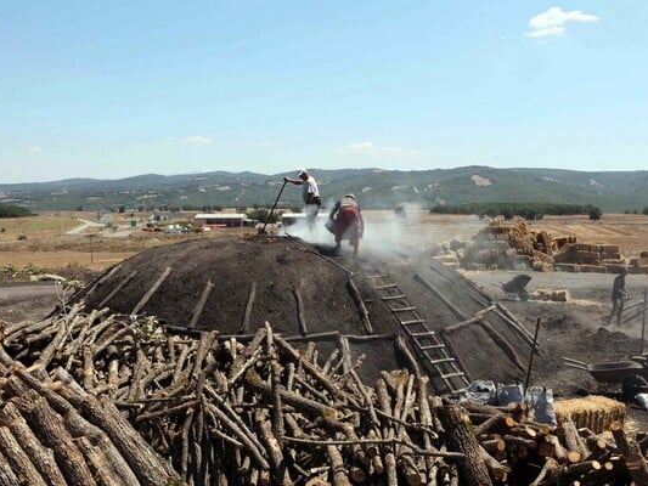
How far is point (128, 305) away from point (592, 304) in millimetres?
19692

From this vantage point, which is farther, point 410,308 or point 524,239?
point 524,239

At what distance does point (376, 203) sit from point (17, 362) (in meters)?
21.5

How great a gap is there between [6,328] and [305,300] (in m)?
5.59

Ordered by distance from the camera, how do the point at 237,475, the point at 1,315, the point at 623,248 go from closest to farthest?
the point at 237,475 → the point at 1,315 → the point at 623,248

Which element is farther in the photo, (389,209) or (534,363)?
(389,209)

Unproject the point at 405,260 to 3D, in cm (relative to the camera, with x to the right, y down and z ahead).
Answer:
(205, 44, 1704)

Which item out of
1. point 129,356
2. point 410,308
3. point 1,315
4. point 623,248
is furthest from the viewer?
point 623,248

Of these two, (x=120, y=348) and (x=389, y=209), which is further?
(x=389, y=209)

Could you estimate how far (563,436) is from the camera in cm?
917

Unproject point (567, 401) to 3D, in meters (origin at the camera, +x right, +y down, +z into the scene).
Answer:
(4.71, 3.07, 13.04)

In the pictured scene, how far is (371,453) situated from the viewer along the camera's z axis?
8708 mm

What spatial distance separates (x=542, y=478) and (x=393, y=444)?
1.95 meters

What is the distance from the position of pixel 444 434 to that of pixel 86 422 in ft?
15.1

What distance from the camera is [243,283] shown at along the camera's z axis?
47.5 ft

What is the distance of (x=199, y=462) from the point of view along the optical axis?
9020 mm

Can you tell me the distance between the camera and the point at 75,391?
8.99 m

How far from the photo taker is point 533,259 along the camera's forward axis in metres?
41.2

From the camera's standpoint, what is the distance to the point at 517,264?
41.1 m

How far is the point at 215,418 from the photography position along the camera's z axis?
935cm

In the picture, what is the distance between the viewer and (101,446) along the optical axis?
7985mm

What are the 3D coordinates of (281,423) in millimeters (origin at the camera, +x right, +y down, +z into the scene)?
(-574, 2438, 9170)

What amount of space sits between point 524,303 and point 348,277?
497 inches
